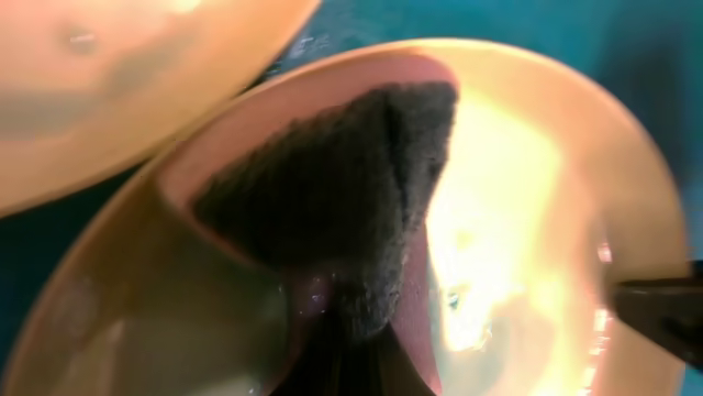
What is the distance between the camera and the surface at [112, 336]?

3 inches

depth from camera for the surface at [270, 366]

4 inches

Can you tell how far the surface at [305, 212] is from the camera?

3 inches

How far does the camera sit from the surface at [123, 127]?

3 inches

